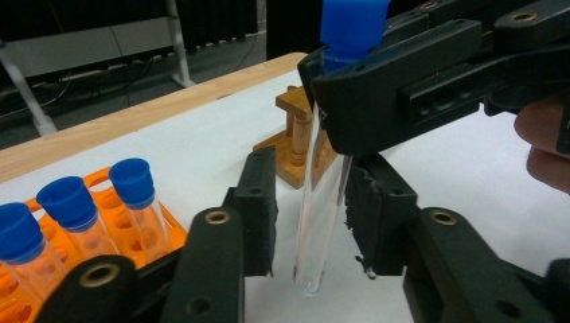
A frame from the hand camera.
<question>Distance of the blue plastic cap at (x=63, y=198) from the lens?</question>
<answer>About 4.4 inches.</answer>
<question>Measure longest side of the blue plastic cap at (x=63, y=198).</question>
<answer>0.8 inches or so.</answer>
